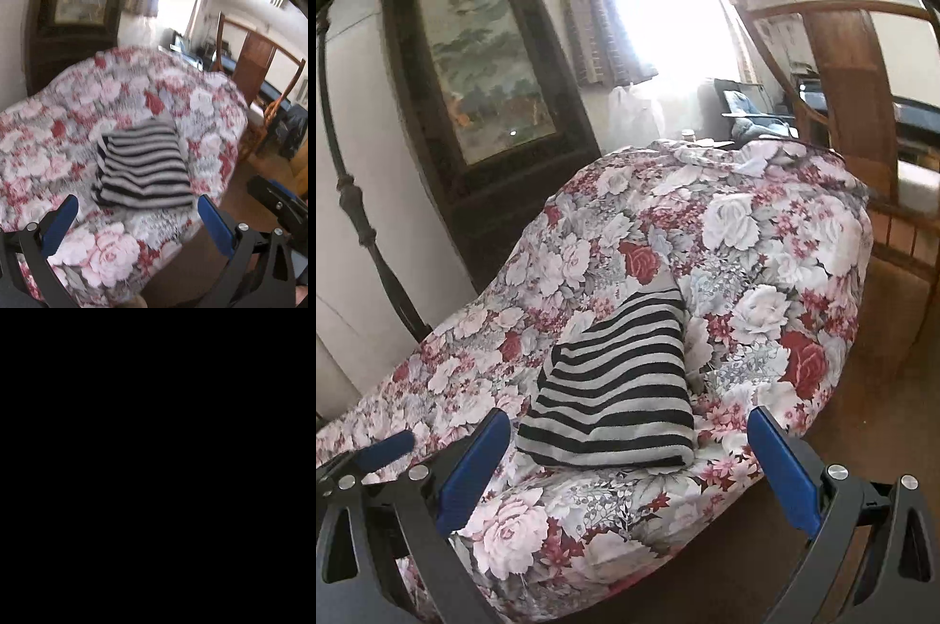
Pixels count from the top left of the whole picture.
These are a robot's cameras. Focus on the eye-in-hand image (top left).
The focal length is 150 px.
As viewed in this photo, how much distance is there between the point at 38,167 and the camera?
29.4 cm

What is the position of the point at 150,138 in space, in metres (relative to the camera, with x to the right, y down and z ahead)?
(-0.009, -0.038, 0.348)

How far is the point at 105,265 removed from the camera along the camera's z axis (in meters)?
0.16

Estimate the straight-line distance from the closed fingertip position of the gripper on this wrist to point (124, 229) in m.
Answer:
0.12

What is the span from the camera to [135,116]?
44.0 cm

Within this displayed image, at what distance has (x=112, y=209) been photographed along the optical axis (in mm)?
263

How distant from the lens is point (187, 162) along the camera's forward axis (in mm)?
364

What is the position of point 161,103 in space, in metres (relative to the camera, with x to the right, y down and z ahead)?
(0.024, -0.151, 0.417)

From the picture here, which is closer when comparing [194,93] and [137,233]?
[137,233]

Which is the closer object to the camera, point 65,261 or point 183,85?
point 65,261

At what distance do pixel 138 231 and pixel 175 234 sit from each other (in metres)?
0.07

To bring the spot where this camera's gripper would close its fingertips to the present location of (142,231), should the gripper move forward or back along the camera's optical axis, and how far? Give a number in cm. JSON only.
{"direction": "forward", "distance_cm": 8.4}

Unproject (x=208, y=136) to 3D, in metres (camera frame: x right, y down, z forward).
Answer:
(0.150, -0.049, 0.382)

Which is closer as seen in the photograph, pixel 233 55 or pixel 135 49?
pixel 135 49

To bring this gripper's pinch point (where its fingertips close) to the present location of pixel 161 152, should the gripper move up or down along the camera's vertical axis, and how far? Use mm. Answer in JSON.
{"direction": "up", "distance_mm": 40}

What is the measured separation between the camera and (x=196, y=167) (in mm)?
355

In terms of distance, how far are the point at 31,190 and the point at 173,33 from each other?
5.594 ft

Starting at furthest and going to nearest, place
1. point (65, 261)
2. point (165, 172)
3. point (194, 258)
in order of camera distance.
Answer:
point (194, 258)
point (165, 172)
point (65, 261)

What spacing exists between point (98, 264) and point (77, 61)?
948 mm

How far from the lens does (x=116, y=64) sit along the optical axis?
0.44 metres

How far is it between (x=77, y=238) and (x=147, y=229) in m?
0.12

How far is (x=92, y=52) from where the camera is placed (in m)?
0.69

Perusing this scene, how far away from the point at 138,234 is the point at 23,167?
1.133 feet

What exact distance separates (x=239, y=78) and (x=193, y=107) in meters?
0.34

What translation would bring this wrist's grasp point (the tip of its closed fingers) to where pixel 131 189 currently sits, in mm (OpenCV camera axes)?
(-25, 29, 132)

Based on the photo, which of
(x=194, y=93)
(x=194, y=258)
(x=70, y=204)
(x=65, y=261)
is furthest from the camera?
(x=194, y=258)

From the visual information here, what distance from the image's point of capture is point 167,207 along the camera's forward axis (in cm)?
25.3
